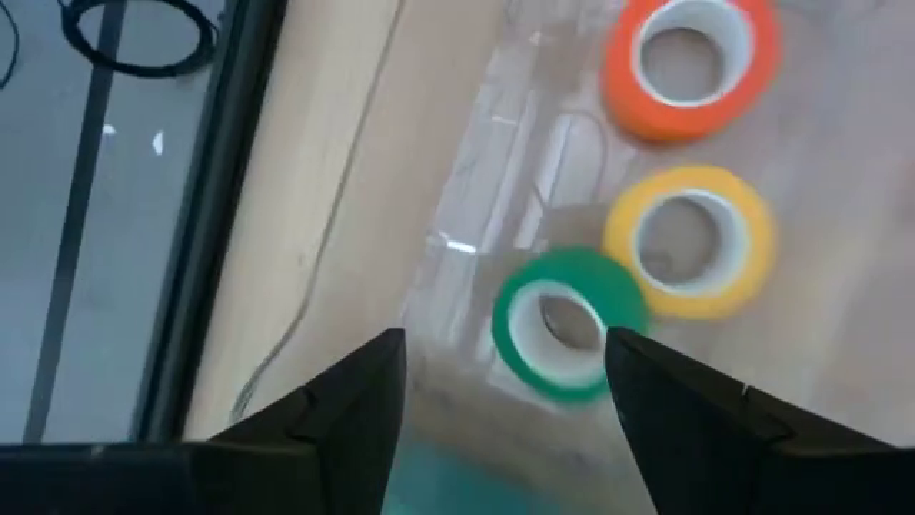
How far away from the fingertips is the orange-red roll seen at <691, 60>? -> 6.5 in
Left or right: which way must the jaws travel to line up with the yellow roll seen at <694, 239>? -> right
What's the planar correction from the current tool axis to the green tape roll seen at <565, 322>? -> right 1.4 in; down 1.7 in
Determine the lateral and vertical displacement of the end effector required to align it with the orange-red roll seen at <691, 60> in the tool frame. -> right 3.5 in; up 2.7 in
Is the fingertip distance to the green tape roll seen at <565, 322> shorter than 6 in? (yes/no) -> yes
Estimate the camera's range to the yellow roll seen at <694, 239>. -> 7.9 in
